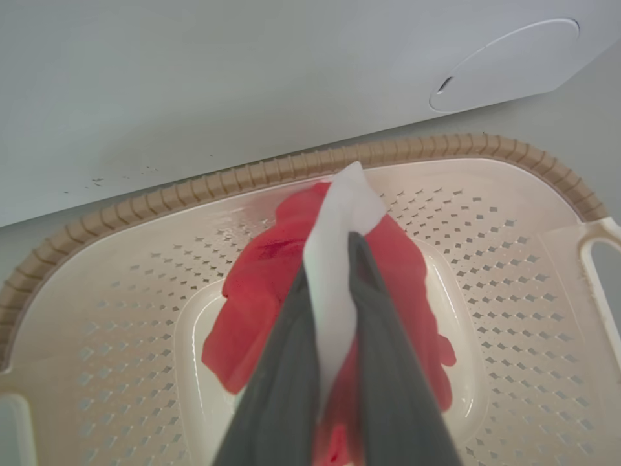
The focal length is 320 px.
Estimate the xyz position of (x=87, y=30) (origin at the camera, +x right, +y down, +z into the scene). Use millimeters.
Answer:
(-96, -87, 142)

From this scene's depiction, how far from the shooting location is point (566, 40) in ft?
0.70

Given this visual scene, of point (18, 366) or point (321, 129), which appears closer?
point (18, 366)

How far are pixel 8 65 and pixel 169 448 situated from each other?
0.770ft

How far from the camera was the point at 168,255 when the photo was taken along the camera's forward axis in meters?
0.21

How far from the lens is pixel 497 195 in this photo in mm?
204

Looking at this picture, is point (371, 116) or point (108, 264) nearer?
point (108, 264)

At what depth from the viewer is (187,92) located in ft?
0.64

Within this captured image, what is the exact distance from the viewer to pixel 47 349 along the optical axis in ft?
0.53

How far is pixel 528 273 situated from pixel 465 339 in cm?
9.8

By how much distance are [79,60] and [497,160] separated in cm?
22.2

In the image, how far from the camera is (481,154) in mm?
174

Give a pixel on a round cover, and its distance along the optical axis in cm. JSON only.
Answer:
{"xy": [502, 65], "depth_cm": 23.4}

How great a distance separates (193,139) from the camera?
0.25 m

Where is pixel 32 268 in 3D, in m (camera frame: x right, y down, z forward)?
(-0.123, 0.016, 0.153)

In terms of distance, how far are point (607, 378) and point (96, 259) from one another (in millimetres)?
290

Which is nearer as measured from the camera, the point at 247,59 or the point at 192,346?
the point at 247,59

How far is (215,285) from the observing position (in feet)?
0.92
